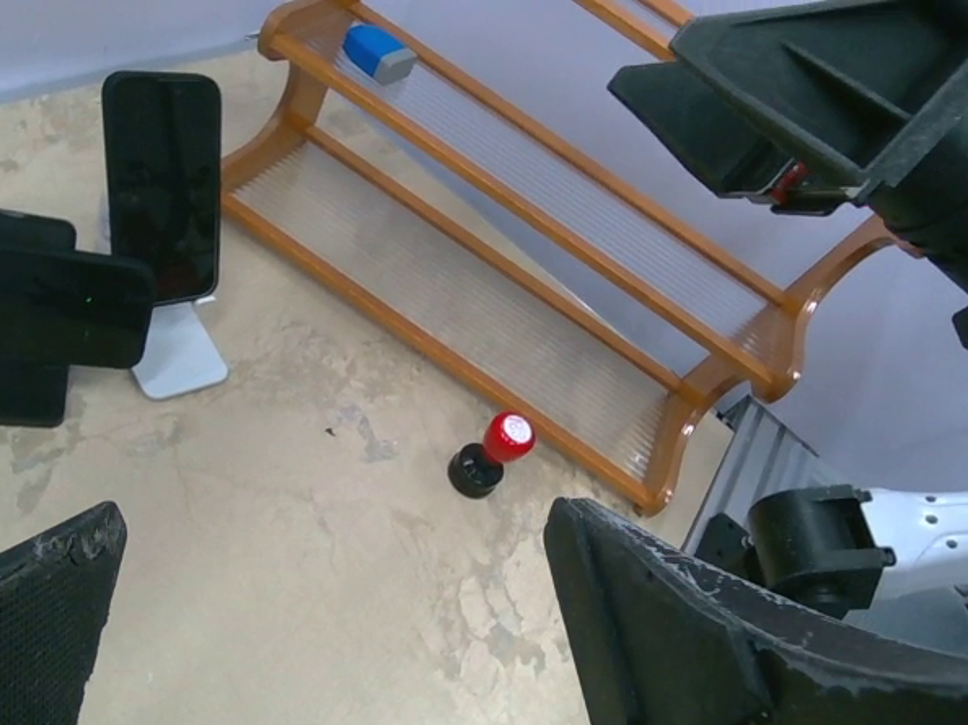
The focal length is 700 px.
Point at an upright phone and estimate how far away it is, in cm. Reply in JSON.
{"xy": [162, 184], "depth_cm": 44.7}
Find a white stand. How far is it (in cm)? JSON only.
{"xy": [181, 359], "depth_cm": 51.9}
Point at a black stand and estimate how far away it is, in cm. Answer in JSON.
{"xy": [5, 391], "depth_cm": 44.9}
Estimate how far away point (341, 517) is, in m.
0.502
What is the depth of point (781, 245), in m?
0.682
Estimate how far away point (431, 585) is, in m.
0.498
